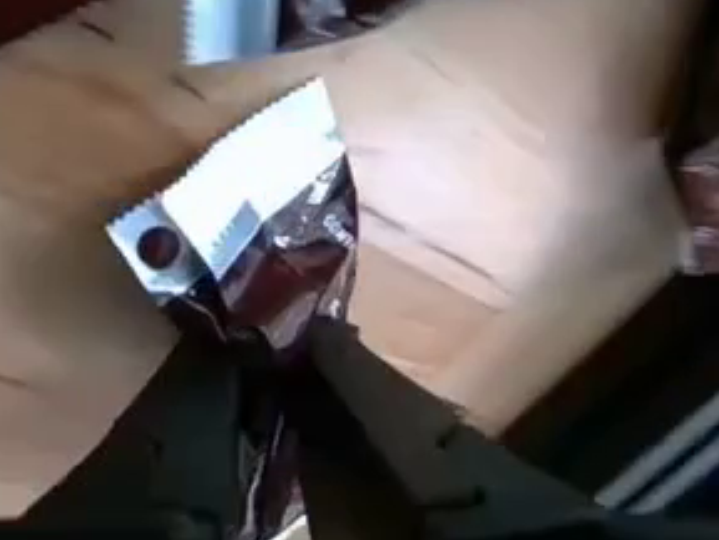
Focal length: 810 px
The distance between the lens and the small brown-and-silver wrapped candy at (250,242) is 9.7 centimetres.
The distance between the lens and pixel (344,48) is 9.3 centimetres.
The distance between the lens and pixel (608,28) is 10.8 centimetres.
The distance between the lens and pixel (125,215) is 9.2 centimetres.
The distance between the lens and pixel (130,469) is 6.5 centimetres.
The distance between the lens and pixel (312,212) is 10.2 centimetres.
